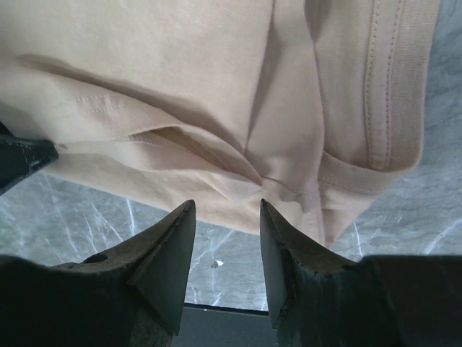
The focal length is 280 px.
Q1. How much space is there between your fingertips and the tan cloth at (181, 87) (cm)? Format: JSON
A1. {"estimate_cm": 6.8}

